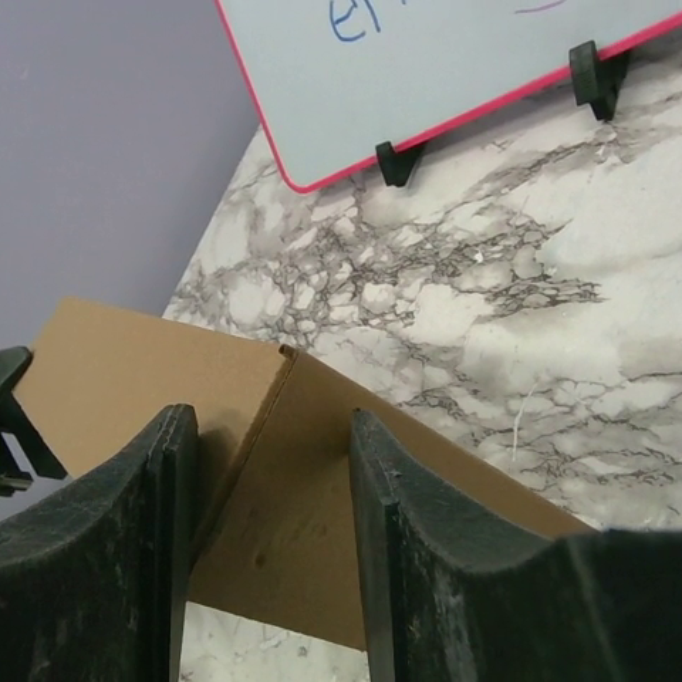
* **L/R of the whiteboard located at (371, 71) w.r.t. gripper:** right
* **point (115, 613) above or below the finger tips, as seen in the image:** below
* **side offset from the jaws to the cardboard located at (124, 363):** left: 5 cm
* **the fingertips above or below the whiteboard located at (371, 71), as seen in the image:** below
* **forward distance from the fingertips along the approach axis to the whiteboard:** 35 cm
